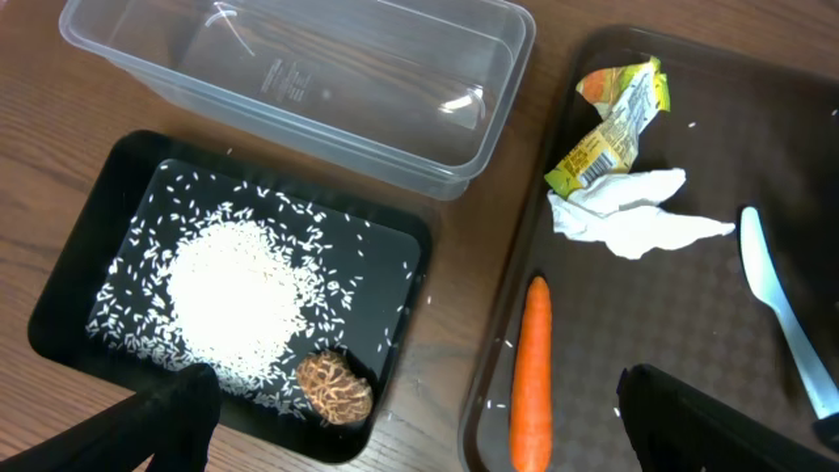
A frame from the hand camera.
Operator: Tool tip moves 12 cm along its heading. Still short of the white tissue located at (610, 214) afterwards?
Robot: Yes.
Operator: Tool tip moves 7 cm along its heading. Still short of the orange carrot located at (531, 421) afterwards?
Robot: Yes.
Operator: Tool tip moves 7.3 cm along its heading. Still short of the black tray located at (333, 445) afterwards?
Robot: Yes.
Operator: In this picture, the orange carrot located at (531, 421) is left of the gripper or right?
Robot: Right.
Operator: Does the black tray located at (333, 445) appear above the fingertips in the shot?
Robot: No.
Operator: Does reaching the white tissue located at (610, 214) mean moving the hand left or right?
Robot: Right.
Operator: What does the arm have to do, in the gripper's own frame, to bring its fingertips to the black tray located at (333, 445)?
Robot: Left 67 mm; down 210 mm; forward 147 mm.
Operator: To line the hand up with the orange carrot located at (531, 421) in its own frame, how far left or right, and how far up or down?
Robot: Right 78 mm; down 179 mm.
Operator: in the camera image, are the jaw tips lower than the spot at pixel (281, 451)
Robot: No.
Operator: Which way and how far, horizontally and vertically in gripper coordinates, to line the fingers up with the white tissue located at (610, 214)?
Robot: Right 144 mm; down 56 mm.
